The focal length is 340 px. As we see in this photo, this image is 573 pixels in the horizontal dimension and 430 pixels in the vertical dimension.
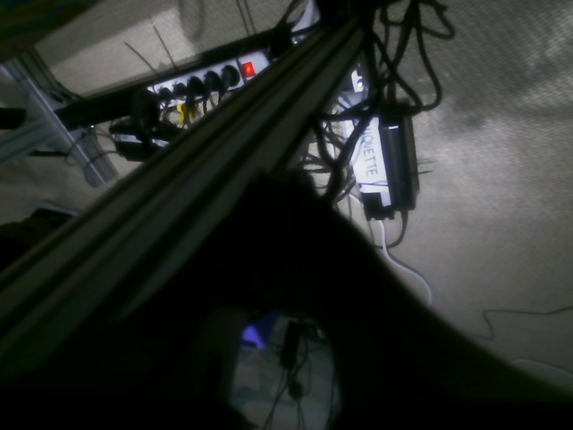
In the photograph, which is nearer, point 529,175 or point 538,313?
point 529,175

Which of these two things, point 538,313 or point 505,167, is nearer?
point 505,167

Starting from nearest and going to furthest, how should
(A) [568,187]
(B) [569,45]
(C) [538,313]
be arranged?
(B) [569,45] < (A) [568,187] < (C) [538,313]

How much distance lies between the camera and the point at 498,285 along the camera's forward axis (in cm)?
74.2

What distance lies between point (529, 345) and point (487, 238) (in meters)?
0.348

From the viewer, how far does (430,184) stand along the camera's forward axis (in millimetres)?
660

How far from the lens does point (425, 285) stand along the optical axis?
0.807 metres

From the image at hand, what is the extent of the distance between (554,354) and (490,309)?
0.201 metres

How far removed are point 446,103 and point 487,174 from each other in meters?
0.158

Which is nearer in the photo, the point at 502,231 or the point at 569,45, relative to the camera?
the point at 569,45

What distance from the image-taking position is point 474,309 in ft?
2.632

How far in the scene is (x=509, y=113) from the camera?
54.7 cm

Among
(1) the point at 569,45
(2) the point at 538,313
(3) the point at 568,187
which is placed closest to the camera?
(1) the point at 569,45

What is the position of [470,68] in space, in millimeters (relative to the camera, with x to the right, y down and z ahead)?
(290, -231, 528)

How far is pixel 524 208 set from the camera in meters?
0.627

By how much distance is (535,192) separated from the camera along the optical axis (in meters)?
0.604

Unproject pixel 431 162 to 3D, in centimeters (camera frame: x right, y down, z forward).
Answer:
(27.5, -9.9, 63.5)

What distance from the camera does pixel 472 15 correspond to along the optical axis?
1.602ft

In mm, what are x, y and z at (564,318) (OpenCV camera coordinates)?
(613, 227, 734)

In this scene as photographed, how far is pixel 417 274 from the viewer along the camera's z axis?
31.34 inches

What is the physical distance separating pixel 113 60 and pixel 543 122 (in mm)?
847

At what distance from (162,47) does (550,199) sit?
800 mm

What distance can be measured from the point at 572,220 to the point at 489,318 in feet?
1.019
